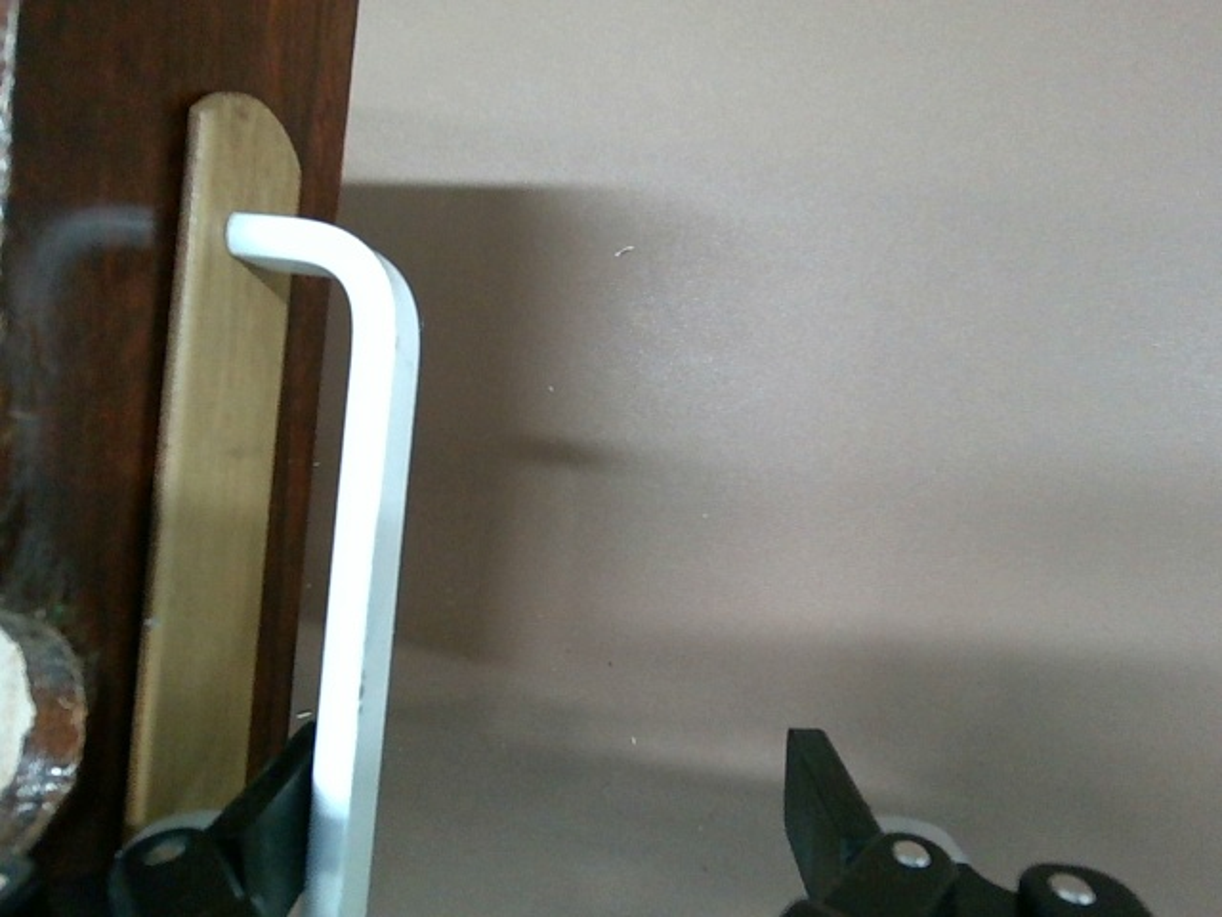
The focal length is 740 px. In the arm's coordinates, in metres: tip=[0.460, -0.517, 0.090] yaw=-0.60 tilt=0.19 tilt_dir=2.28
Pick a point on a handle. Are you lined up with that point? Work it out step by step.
Handle: pixel (369, 572)
Spot straight below the gripper: (638, 630)
Offset right in the picture ≈ -0.021 m
Offset up in the picture ≈ 0.048 m
Picture right, in the arm's axes = (cos(yaw), sin(yaw)) = (cos(-0.60), sin(-0.60)) = (0.825, -0.565)
Picture up, in the arm's axes = (-sin(yaw), cos(yaw)) = (0.565, 0.825)
Move = offset right × picture right + offset up × picture up = -0.021 × (0.825, -0.565) + 0.048 × (0.565, 0.825) = (0.010, 0.051) m
New position = tip + move = (0.460, -0.517) + (0.010, 0.051) = (0.470, -0.466) m
Length of the move = √(0.010² + 0.051²) = 0.052 m
Lined up (within 0.02 m)? 0.052 ≥ 0.02, so no
